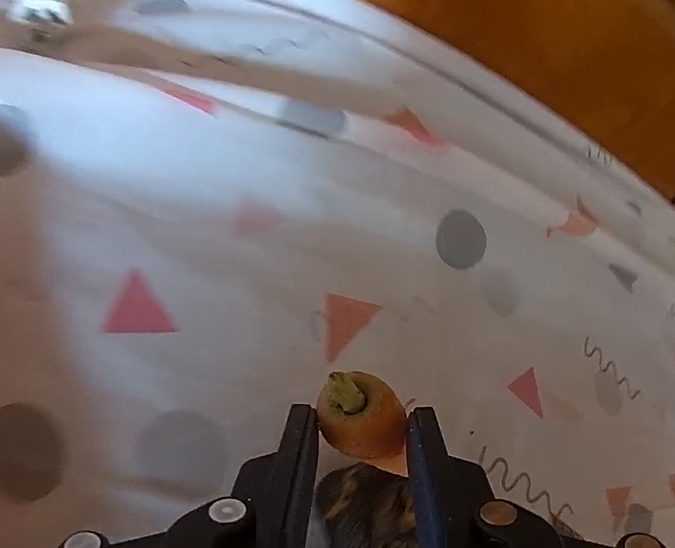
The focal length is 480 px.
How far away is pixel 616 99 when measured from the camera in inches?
11.69

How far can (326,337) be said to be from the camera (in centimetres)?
18.0

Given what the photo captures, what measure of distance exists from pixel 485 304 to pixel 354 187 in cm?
8.5

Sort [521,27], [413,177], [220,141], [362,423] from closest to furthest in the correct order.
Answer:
[362,423], [220,141], [413,177], [521,27]

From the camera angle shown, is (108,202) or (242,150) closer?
(108,202)

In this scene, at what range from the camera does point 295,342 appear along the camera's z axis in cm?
17.3

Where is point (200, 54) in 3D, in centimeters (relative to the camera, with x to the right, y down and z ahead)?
(-7.0, -11.2, 21.9)

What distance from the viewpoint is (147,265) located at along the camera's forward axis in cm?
16.0

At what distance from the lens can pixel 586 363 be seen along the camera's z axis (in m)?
0.242

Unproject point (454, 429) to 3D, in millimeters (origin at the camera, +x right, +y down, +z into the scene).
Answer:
(48, 64, 186)

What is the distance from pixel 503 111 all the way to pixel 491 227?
107mm

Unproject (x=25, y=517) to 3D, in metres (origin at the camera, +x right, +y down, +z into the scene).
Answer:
(-0.092, 0.069, 0.104)

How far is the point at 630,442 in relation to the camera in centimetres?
23.0

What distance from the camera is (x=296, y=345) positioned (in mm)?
173

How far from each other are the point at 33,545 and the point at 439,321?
18.0cm

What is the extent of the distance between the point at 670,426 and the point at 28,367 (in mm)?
356

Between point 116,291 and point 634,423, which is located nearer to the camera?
point 116,291

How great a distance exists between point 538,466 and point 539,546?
15.9 centimetres

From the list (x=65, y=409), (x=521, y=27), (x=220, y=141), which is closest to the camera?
(x=65, y=409)

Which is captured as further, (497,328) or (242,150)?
(497,328)

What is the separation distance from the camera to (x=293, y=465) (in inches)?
3.18

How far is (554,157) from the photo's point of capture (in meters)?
0.294

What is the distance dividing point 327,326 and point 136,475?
0.090 meters
